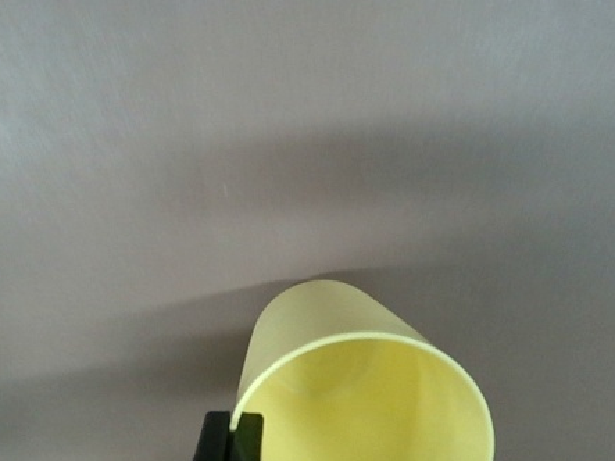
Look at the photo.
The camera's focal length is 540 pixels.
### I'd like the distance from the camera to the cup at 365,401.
22.2 cm

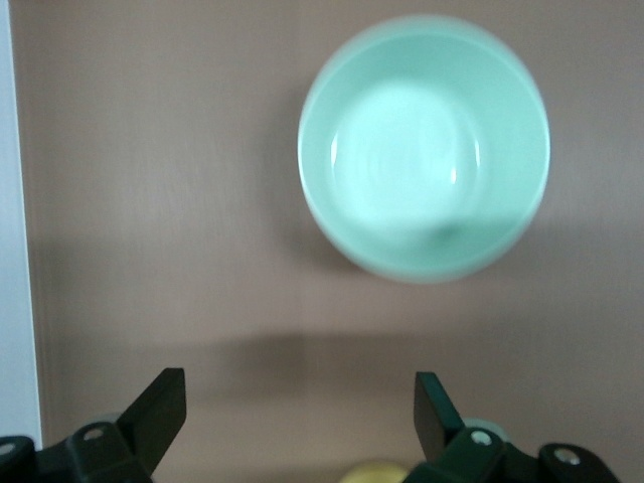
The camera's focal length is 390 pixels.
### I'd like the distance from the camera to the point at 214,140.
22.4 cm

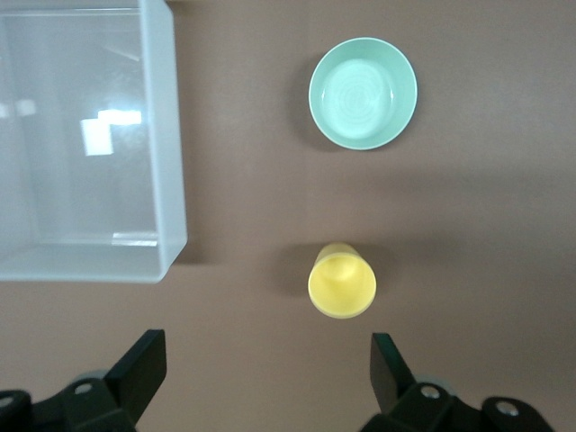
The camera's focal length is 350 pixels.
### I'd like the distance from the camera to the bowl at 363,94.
42.3 cm

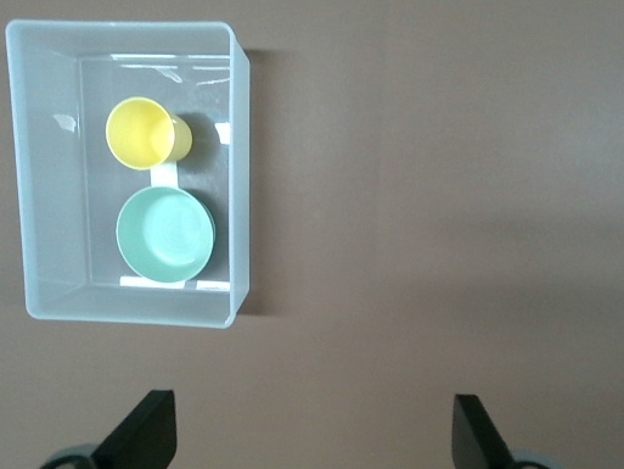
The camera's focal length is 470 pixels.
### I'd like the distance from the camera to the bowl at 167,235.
62.4 cm

